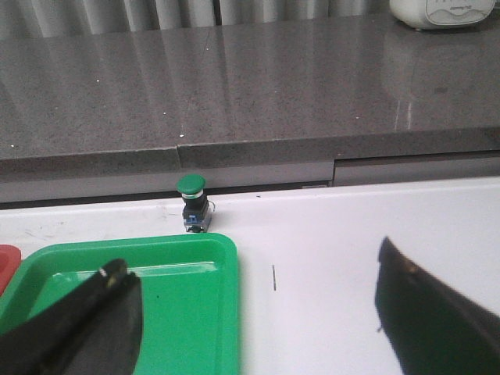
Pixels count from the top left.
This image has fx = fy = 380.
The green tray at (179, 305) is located 34.0 cm from the end effector's fingertips.
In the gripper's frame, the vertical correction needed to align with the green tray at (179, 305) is 21.1 cm down.
